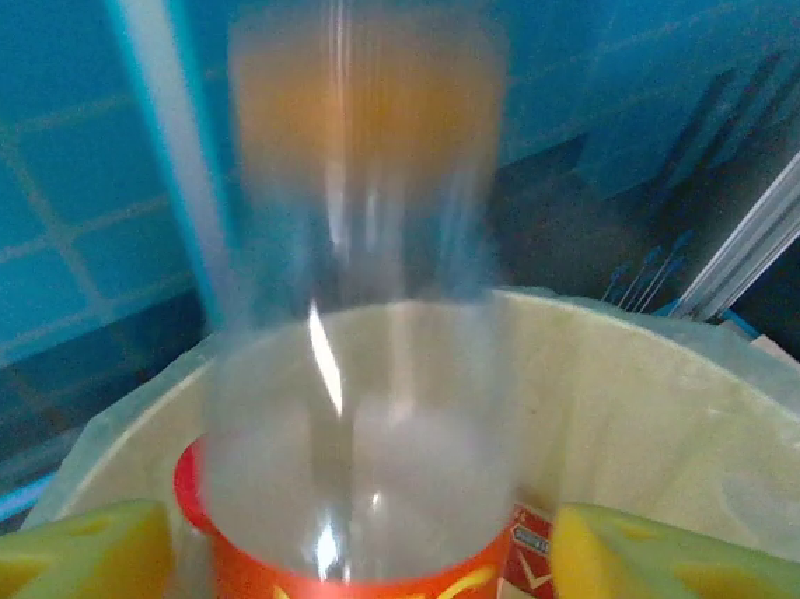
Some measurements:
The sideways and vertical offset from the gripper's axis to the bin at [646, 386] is 0.107 m to the right and 0.038 m down.
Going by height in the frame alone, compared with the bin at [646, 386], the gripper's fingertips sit lower.
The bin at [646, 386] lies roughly 0.154 m from the fingertips.
